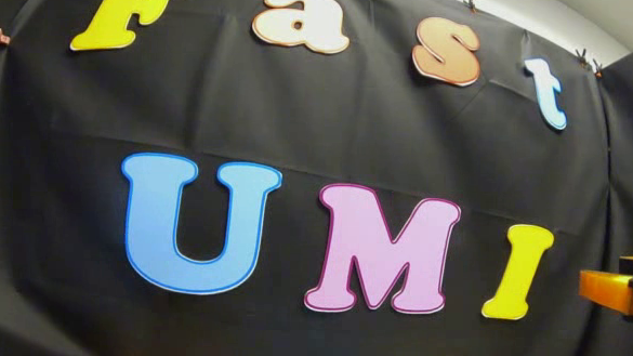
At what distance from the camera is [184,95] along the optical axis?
69.9 cm

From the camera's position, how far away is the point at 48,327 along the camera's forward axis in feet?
1.882

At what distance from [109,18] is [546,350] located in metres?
1.636

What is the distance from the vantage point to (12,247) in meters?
0.576

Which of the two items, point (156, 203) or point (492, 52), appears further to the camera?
point (492, 52)

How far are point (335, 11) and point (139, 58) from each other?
1.633ft

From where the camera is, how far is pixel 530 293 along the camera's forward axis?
0.776m

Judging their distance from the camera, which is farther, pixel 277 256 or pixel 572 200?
pixel 572 200

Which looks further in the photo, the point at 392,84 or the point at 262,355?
the point at 392,84

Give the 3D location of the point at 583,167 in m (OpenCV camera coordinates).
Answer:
(0.838, -0.079, 0.851)

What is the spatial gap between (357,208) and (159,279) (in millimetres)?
457

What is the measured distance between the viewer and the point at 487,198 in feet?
2.579

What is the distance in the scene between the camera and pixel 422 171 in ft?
2.527

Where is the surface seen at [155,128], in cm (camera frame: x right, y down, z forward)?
(-33.8, -13.0, 67.6)

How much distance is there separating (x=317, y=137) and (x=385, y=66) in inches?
10.81

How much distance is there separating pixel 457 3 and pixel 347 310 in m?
1.021

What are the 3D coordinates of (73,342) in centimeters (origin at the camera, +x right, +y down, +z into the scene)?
(-59.2, 43.2, 59.5)

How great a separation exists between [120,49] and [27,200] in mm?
467

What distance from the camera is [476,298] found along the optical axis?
2.476 feet

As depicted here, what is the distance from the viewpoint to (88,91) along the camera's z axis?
2.172ft

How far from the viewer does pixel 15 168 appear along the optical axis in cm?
61.0
